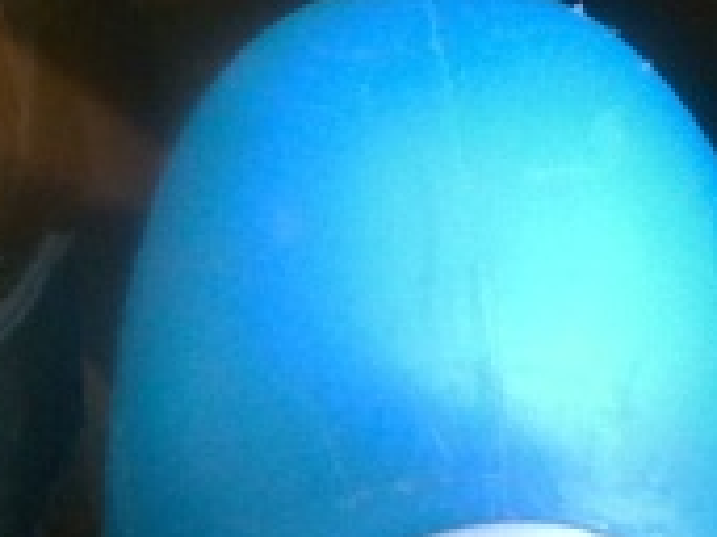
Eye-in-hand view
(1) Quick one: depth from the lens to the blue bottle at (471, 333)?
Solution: around 0.060 m
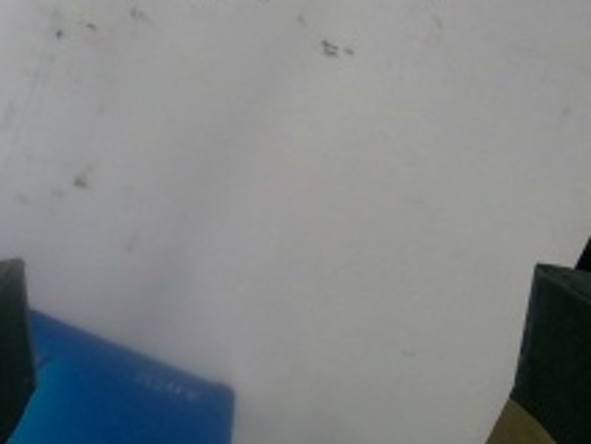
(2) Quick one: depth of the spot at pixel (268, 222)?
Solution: around 0.313 m
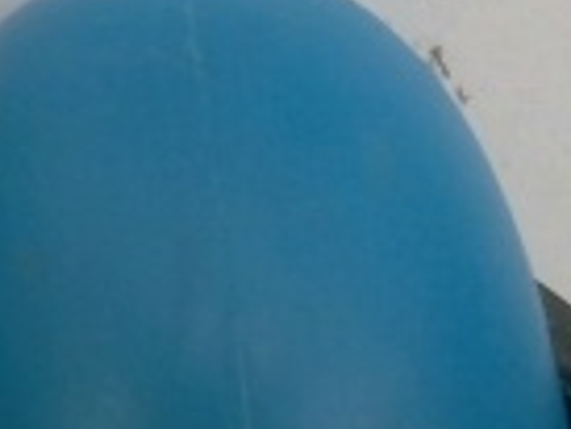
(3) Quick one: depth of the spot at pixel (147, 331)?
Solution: around 0.071 m
